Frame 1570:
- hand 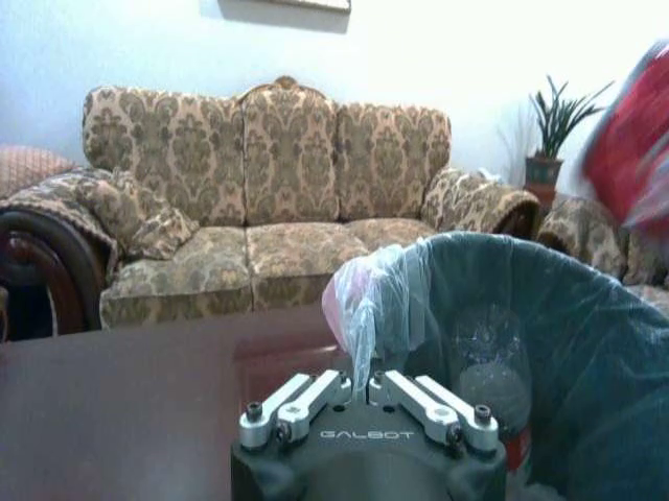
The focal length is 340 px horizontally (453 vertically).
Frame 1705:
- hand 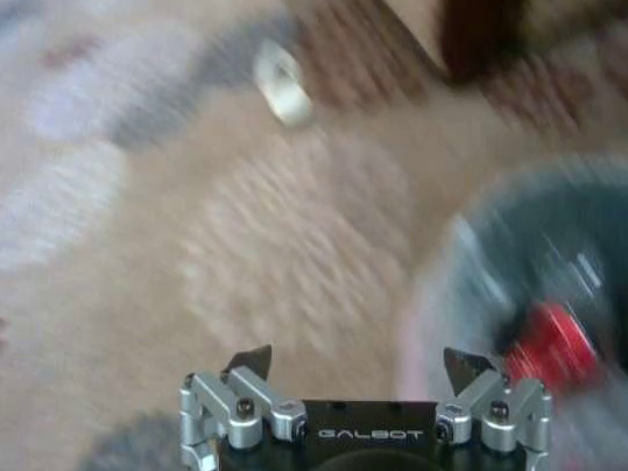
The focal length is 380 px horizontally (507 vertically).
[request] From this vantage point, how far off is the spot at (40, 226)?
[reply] roughly 90 cm
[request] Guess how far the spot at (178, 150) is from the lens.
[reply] roughly 93 cm
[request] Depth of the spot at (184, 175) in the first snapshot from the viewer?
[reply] roughly 171 cm
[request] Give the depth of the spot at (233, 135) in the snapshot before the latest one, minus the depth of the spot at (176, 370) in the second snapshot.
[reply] 117 cm
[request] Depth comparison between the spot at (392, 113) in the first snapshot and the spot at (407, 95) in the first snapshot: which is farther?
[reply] the spot at (407, 95) in the first snapshot
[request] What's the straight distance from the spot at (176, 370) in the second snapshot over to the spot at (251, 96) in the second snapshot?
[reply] roughly 57 cm
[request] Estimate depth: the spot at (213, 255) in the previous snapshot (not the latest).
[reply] roughly 141 cm
